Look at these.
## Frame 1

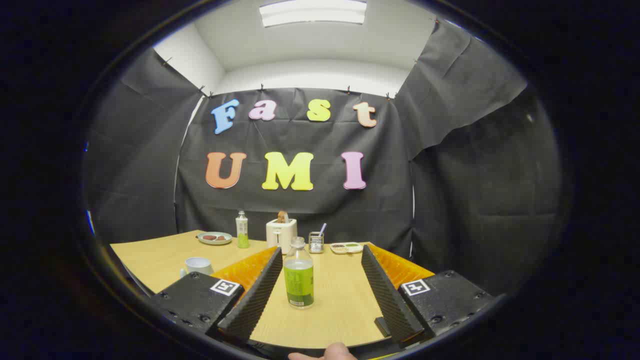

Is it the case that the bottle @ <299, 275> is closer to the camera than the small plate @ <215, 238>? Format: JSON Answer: {"result": true}
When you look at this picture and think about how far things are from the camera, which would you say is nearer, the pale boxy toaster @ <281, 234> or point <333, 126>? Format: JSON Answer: {"result": "pale boxy toaster @ <281, 234>"}
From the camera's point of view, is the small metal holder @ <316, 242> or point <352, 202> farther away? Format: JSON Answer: {"result": "point <352, 202>"}
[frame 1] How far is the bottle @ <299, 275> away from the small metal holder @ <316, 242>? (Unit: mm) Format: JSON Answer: {"result_mm": 473}
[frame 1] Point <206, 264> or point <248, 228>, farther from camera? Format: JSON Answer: {"result": "point <248, 228>"}
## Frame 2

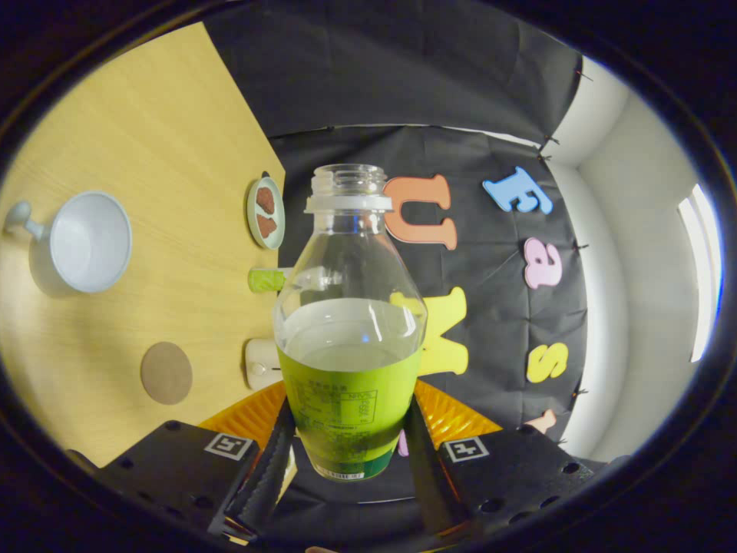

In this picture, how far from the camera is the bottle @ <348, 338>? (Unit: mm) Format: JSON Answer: {"result_mm": 82}
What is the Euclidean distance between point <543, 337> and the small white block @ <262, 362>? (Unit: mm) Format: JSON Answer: {"result_mm": 1018}
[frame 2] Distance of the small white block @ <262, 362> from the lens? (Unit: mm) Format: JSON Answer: {"result_mm": 458}
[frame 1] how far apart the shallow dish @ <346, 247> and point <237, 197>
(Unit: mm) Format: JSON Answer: {"result_mm": 756}
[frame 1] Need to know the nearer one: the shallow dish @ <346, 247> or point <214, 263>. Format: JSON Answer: {"result": "point <214, 263>"}
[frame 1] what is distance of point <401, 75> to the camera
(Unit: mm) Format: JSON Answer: {"result_mm": 1308}
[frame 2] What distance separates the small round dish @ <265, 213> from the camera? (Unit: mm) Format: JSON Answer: {"result_mm": 622}
